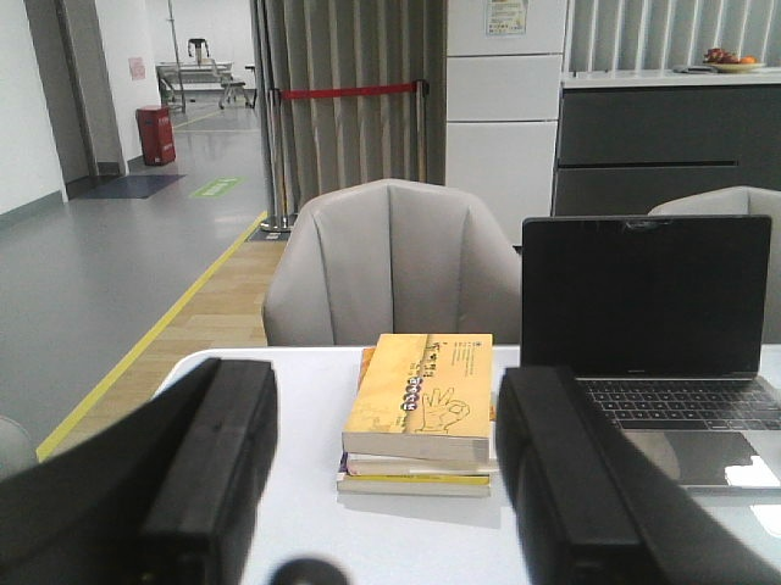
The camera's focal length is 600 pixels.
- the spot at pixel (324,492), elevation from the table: 0.0 cm.
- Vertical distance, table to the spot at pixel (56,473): 38.4 cm.
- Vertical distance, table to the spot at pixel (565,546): 37.5 cm.
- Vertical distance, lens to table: 43.2 cm.
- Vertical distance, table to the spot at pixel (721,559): 37.8 cm.
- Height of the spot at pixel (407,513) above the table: 0.0 cm.
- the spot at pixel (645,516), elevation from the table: 37.6 cm.
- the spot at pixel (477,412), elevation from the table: 6.8 cm.
